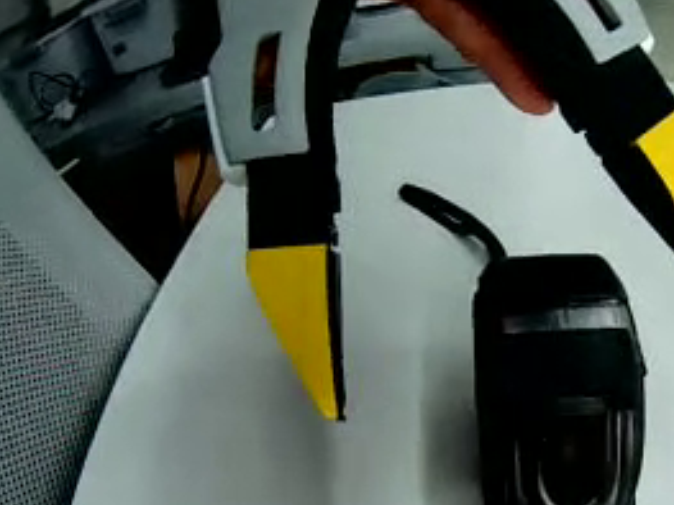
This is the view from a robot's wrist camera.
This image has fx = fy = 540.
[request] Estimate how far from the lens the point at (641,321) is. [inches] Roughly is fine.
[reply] 9
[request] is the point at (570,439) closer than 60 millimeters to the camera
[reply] no
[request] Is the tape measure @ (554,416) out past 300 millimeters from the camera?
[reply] no
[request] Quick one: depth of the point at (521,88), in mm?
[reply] 156
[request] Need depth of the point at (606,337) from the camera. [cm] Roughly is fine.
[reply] 12
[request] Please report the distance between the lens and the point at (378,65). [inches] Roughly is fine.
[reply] 41
